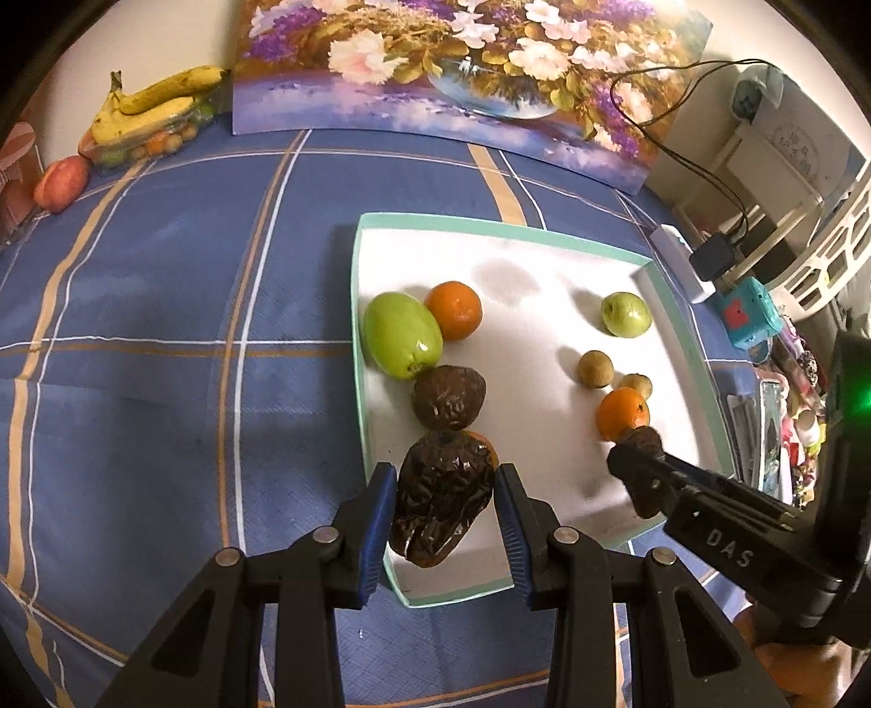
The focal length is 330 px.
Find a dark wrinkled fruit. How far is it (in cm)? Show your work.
Position in the image: (449, 398)
Endpoints: (411, 397), (484, 397)
Span in the image = 484 - 411 = 73 px
Physical span ≈ 3.7 cm
Depth = focal length × physical span / span in the image = 330 × 3.7 / 73 = 16.7 cm
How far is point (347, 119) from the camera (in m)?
0.288
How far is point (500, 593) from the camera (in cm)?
15.7
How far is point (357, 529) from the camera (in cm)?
7.9
